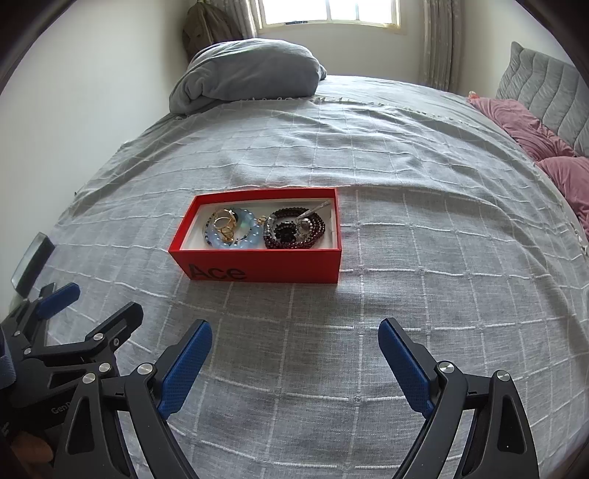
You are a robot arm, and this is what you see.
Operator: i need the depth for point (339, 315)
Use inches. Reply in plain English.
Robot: Roughly 8.5 inches.
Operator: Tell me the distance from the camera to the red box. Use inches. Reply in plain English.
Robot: The depth is 8.5 inches.
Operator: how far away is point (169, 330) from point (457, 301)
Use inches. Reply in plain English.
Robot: It comes to 12.8 inches.
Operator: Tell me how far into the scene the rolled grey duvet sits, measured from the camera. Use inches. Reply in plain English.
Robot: Looks like 22.5 inches.
